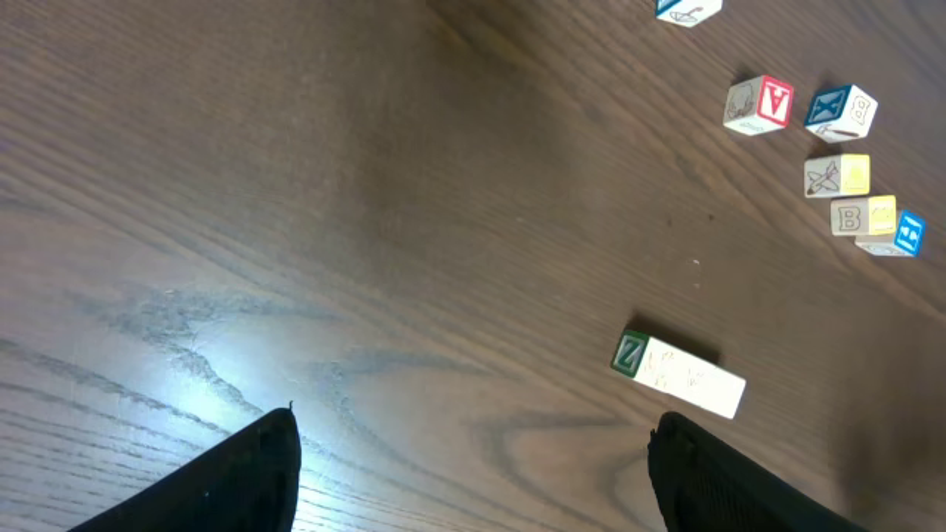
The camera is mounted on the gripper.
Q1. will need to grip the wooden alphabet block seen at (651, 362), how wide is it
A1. 28 mm.

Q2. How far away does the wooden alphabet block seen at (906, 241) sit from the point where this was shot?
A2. 374 mm.

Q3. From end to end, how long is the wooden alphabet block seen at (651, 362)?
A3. 95 mm.

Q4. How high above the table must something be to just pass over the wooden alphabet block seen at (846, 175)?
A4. 32 mm.

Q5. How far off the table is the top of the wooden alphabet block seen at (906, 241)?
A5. 32 mm.

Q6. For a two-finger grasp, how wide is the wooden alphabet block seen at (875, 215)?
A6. 27 mm.

